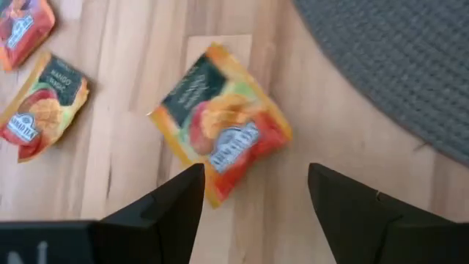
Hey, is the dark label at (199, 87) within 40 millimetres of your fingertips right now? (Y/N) N.
